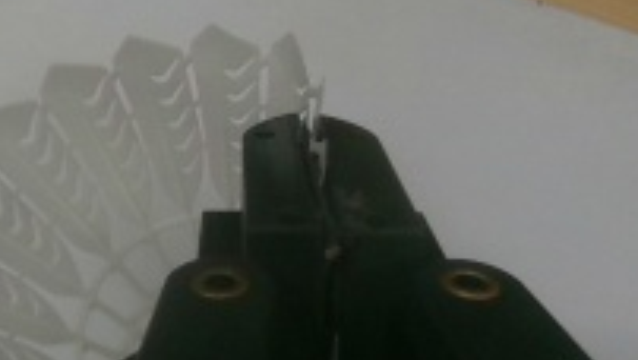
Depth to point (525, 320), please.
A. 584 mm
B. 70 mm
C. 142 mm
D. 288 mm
B

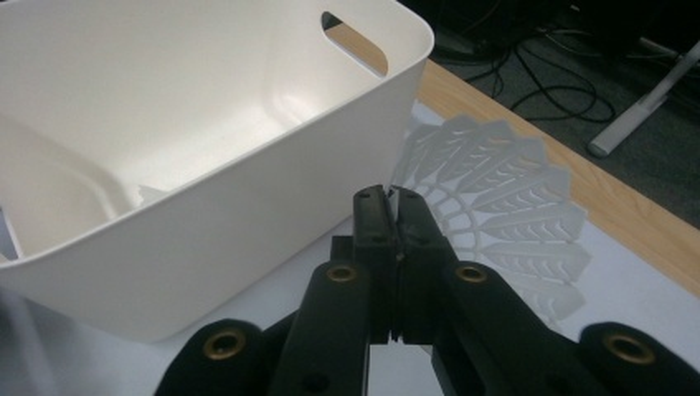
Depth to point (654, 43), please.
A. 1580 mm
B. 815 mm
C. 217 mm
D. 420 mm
A

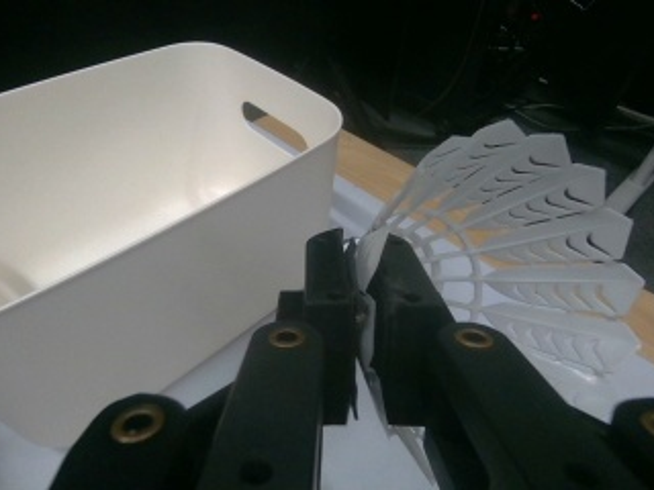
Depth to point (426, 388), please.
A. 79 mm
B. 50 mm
A

